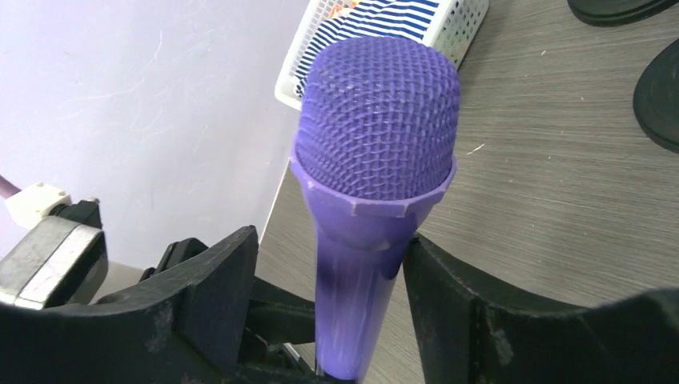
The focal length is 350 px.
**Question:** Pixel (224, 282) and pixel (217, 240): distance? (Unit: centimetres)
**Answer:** 72.0 centimetres.

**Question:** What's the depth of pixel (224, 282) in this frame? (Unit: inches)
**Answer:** 4.3 inches.

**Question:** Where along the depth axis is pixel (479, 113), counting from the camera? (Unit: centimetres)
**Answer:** 41.8 centimetres.

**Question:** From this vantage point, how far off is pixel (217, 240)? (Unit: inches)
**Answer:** 31.0 inches.

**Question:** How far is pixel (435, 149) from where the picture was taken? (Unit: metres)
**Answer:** 0.087 metres.

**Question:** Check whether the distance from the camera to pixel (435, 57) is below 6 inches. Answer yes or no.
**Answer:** Yes.

